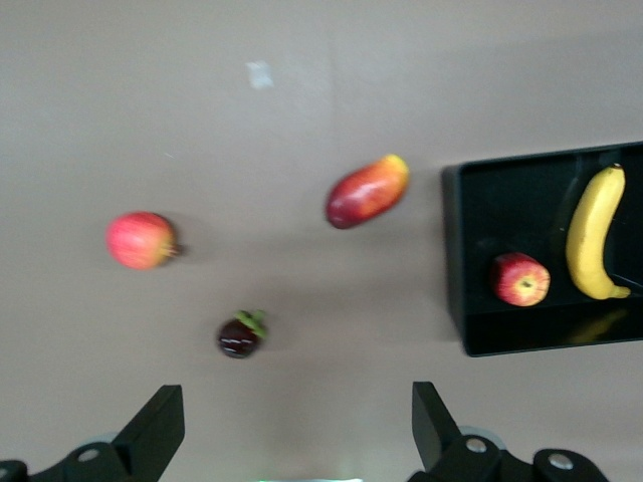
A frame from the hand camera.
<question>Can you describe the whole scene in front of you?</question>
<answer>I see a pale surface with several pieces of fruit or fruit-like objects spread across it. On the right is a dark tray with more fruit inside, and black gripper parts show at the bottom edge.</answer>
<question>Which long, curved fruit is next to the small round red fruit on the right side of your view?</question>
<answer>A banana</answer>
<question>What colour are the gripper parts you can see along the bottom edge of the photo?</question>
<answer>Black</answer>
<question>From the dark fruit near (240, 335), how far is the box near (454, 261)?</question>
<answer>Around 30.4 cm, point to point.</answer>
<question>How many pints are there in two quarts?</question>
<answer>Four pints</answer>
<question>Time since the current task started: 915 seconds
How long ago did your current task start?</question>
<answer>My current task started 915 seconds ago.</answer>
